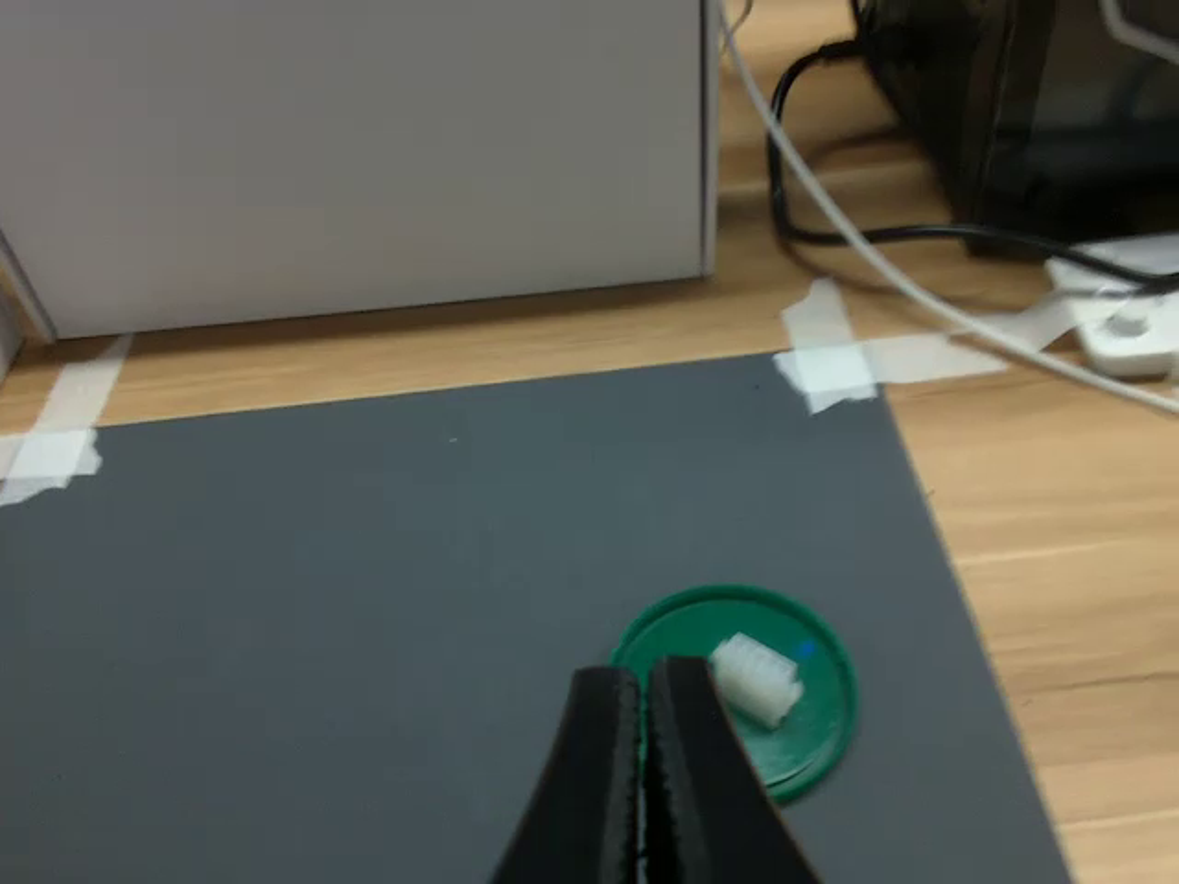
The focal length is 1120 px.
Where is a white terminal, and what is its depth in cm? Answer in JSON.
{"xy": [754, 680], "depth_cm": 37.6}
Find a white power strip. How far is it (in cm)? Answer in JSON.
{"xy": [1124, 323], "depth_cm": 49.5}
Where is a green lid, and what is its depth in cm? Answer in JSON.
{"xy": [820, 708], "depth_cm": 37.7}
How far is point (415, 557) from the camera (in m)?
0.448
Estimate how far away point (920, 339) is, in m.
0.516
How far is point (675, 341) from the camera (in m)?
0.534
